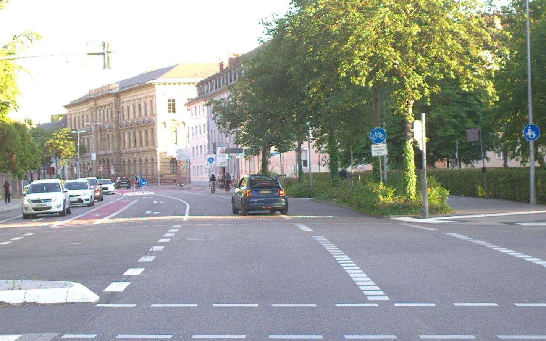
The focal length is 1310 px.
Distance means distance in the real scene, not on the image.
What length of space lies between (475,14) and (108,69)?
474 inches

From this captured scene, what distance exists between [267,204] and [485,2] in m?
10.8

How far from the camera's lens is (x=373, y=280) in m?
18.6

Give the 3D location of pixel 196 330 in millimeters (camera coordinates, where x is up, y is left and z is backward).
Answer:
(-1553, 746, -12738)

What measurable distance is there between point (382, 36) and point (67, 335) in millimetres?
29924

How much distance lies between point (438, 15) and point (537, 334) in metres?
32.4

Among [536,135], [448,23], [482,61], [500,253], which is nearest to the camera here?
[500,253]

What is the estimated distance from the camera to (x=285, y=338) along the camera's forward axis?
39.7ft

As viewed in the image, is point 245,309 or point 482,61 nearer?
point 245,309

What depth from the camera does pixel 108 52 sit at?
41704 mm

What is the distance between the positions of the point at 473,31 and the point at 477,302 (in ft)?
89.0

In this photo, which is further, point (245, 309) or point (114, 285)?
point (114, 285)

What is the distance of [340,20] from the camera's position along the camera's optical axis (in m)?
42.5

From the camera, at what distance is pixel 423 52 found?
41.7m

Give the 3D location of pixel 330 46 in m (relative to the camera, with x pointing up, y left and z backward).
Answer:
(4.72, -2.22, -50.23)

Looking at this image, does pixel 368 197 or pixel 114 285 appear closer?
pixel 114 285

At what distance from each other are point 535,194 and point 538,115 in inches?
155

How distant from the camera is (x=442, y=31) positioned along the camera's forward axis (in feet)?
142

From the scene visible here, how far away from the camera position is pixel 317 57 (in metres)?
45.6

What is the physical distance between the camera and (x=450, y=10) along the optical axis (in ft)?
141

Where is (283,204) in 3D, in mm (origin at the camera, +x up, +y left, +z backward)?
(-1234, -399, -47347)

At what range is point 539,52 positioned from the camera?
47540 millimetres

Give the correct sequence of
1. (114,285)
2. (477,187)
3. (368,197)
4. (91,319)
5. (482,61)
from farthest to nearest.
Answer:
(477,187)
(368,197)
(482,61)
(114,285)
(91,319)
